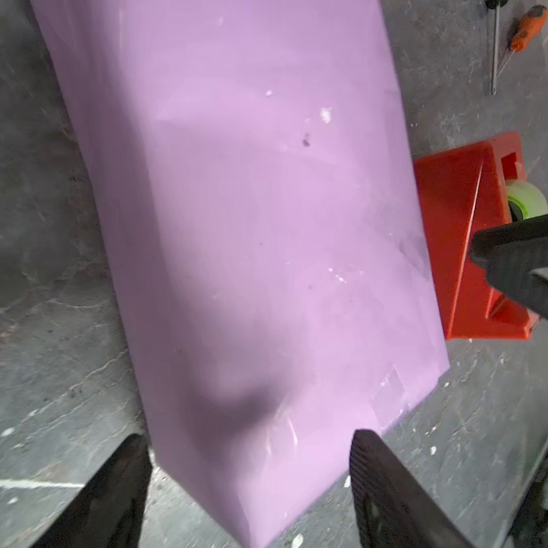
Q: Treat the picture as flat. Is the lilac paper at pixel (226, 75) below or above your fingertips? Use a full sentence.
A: In the picture, the lilac paper at pixel (226, 75) is above the fingertips.
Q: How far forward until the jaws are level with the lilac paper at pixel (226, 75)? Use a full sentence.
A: The forward offset of the lilac paper from the gripper's fingertips along the gripper's axis is 5.6 cm.
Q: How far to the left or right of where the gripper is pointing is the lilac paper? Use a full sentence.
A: With respect to the gripper tips, the lateral displacement of the lilac paper is 0.6 cm left.
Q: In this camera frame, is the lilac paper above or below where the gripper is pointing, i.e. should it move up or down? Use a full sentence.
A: To be aimed dead at the lilac paper, I should move in my camera view up.
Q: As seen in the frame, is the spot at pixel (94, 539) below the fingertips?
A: Yes.
